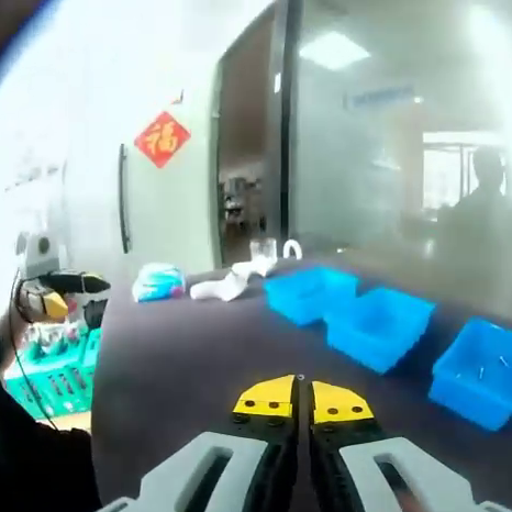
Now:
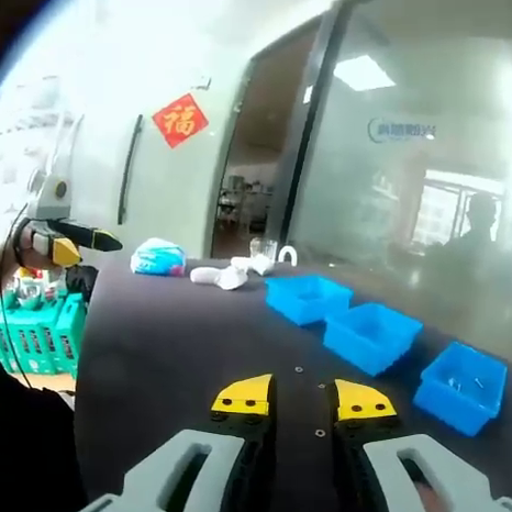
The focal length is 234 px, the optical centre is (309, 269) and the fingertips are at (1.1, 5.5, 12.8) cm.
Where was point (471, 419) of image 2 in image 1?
[492, 413]
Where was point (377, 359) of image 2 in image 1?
[386, 354]
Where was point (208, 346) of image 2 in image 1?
[209, 364]
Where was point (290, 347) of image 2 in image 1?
[295, 351]
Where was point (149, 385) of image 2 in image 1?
[157, 410]
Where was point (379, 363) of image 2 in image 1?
[388, 357]
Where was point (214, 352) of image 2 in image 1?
[216, 369]
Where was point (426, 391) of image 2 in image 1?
[441, 387]
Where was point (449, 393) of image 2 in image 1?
[465, 387]
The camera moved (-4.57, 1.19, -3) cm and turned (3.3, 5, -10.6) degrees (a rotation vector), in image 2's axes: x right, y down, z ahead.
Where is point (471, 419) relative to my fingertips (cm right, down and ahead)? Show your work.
Same point in image 1: (492, 413)
Lens distortion: too large to triangulate
Depth ≈ 18.5 cm
Right of the camera ≈ 19.5 cm
Down from the camera ≈ 18.0 cm
From the fingertips = (right, down, depth) - fingertips = (19.5, 18.0, 18.5) - (1.1, 5.5, 12.8) = (18.4, 12.5, 5.7) cm
Between the fingers? no
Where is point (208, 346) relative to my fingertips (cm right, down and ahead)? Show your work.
Same point in image 1: (209, 364)
Lens distortion: too large to triangulate
Depth ≈ 29.4 cm
Right of the camera ≈ -14.3 cm
Down from the camera ≈ 10.8 cm
From the fingertips = (right, down, depth) - fingertips = (-14.3, 10.8, 29.4) - (1.1, 5.5, 12.8) = (-15.4, 5.3, 16.6) cm
Between the fingers? no
